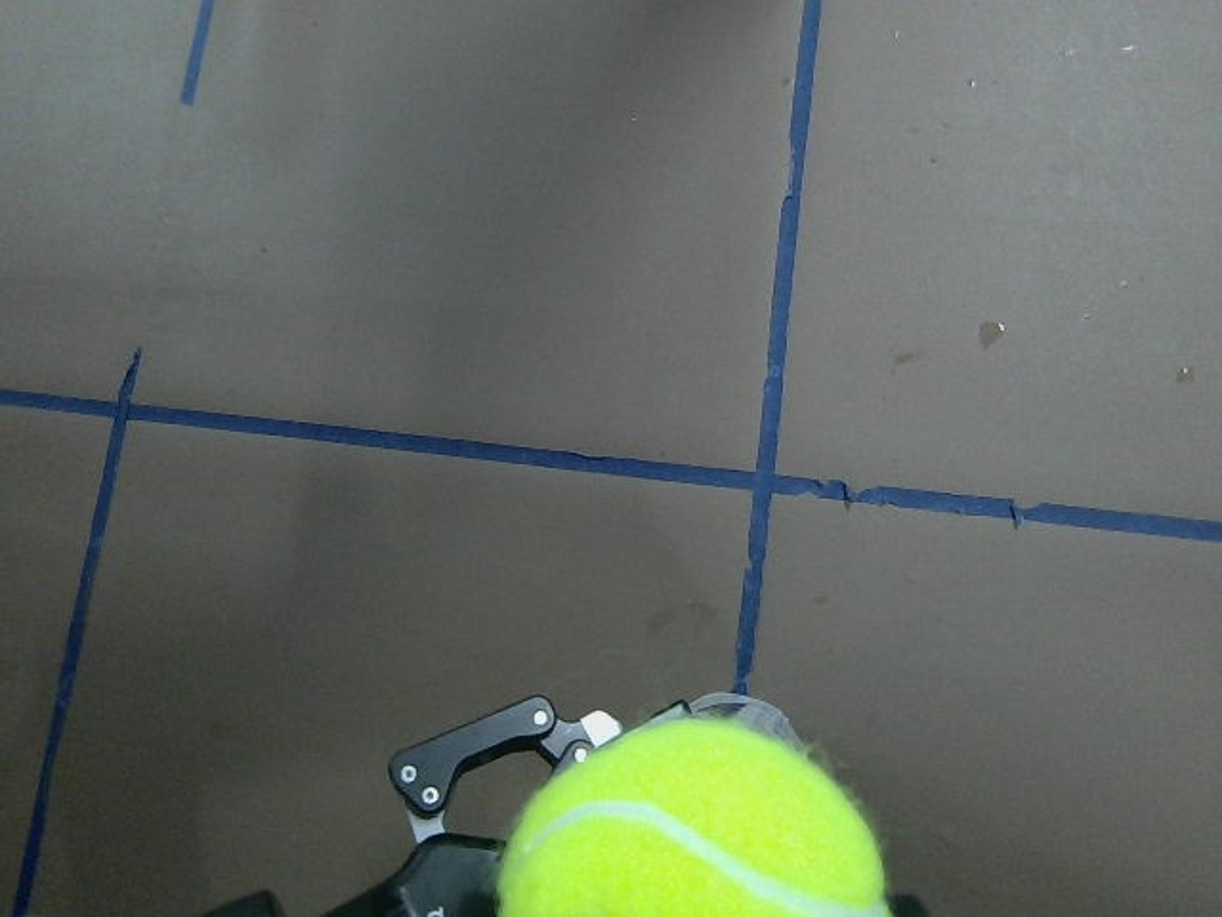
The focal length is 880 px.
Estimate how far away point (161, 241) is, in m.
0.57
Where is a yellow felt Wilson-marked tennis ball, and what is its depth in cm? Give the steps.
Pixel: (694, 816)
Edge pixels: (522, 817), (862, 817)
Apparent size = 862 − 522 = 340 px
Actual size ≈ 6.9 cm
Depth = focal length × actual size ÷ apparent size = 880 × 6.9 ÷ 340 = 17.9 cm
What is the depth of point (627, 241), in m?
0.51
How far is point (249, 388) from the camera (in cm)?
53.9
